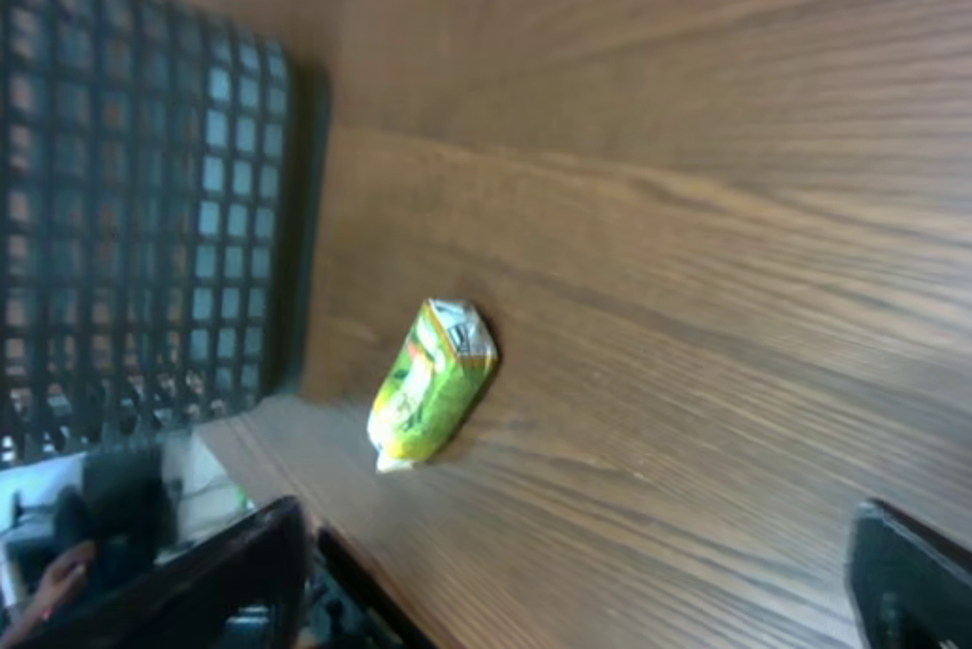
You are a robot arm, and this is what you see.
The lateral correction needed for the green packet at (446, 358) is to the left.
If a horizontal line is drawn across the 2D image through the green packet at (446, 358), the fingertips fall below it.
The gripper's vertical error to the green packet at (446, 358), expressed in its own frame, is 0.118 m down.
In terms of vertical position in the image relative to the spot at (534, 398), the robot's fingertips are further down.
